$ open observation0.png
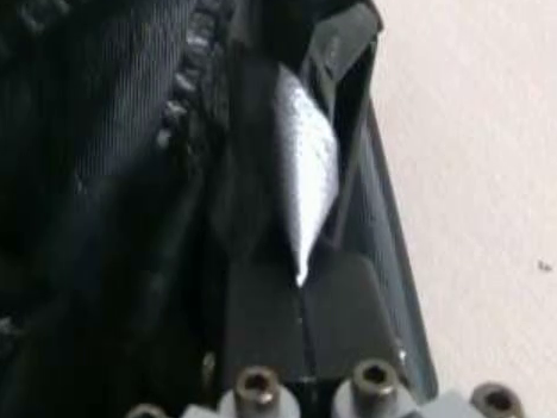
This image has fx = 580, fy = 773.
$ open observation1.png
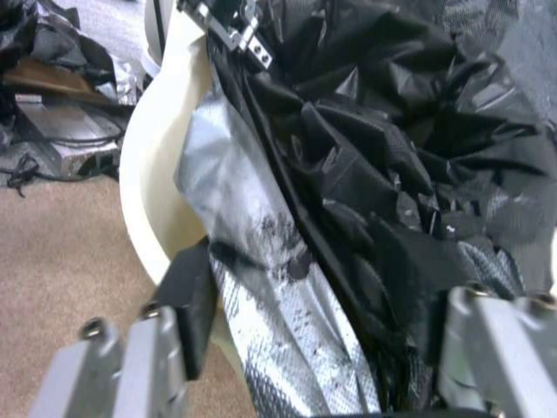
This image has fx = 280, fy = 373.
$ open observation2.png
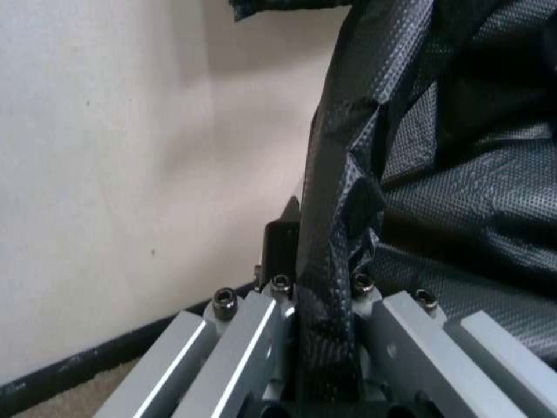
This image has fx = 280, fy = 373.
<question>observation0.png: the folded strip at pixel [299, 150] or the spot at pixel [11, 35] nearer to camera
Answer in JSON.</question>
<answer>{"estimate": "folded strip at pixel [299, 150]"}</answer>
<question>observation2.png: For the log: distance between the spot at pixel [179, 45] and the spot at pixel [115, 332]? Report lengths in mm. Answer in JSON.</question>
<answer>{"estimate_mm": 304}</answer>
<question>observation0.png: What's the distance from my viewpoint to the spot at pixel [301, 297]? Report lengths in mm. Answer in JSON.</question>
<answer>{"estimate_mm": 113}</answer>
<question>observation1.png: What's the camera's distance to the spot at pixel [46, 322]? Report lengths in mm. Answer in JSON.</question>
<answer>{"estimate_mm": 416}</answer>
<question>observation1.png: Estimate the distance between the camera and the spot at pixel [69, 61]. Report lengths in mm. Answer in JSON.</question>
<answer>{"estimate_mm": 653}</answer>
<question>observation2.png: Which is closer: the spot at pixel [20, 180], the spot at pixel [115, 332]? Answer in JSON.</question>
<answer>{"estimate": "spot at pixel [20, 180]"}</answer>
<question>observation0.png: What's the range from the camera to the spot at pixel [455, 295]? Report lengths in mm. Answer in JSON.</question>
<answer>{"estimate_mm": 241}</answer>
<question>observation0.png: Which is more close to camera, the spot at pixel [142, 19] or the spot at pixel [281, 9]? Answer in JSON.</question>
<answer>{"estimate": "spot at pixel [281, 9]"}</answer>
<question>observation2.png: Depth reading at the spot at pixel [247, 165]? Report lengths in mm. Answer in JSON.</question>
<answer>{"estimate_mm": 322}</answer>
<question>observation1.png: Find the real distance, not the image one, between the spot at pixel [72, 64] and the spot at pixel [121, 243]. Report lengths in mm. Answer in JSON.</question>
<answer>{"estimate_mm": 368}</answer>
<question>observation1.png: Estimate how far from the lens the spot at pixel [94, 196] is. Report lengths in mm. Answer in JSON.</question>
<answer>{"estimate_mm": 617}</answer>
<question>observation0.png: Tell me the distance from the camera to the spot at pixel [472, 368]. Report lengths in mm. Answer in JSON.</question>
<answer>{"estimate_mm": 238}</answer>
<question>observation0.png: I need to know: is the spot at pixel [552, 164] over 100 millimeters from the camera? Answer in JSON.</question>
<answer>{"estimate": true}</answer>
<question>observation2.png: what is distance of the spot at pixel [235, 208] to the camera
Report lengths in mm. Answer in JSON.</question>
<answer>{"estimate_mm": 350}</answer>
